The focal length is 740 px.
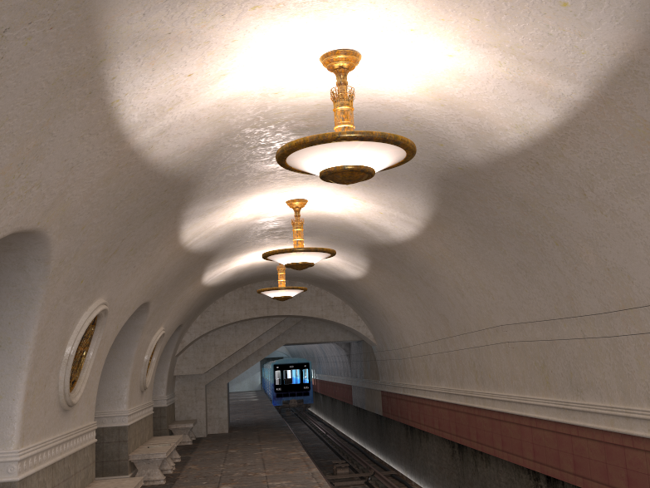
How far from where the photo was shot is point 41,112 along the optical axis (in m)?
4.11

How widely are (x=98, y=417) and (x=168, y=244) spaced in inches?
174

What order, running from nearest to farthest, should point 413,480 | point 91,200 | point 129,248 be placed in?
point 91,200
point 129,248
point 413,480

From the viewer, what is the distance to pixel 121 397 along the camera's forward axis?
40.5ft

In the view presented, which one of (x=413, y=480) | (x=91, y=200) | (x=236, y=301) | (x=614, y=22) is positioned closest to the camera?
(x=614, y=22)

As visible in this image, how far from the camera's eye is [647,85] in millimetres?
4552

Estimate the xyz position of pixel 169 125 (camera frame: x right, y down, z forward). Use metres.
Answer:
(-1.18, -0.91, 5.65)

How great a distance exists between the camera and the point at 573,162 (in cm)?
592

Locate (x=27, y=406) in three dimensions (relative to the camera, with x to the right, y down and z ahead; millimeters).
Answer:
(-2638, 1444, 6665)

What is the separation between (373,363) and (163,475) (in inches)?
382

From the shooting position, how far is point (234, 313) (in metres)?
19.2

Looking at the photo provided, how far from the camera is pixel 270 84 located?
5688mm

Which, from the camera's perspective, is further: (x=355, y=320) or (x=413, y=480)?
(x=355, y=320)

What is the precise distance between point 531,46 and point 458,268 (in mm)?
5729

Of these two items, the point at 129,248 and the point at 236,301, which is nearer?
the point at 129,248

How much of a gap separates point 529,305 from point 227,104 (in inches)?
186

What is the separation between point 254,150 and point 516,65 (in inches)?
121

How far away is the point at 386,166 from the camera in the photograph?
5296mm

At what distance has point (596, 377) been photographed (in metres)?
7.59

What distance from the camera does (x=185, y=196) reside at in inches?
310

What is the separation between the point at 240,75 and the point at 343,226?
645 centimetres

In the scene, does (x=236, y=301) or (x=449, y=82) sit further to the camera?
(x=236, y=301)

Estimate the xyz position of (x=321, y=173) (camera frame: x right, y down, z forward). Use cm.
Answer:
(-2, -50, 516)
